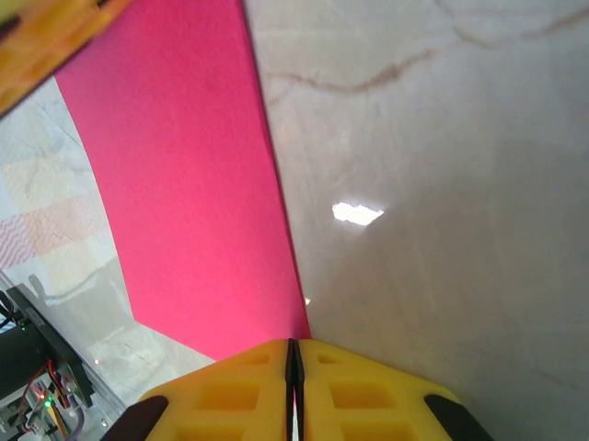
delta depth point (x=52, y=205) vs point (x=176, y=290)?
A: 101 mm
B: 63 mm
B
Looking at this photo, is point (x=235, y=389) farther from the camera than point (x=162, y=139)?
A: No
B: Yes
A
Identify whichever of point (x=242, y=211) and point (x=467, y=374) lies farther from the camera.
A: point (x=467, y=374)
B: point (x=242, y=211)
B
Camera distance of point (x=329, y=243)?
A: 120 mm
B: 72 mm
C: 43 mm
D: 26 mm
B
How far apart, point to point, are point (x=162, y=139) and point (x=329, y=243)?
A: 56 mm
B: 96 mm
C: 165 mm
A
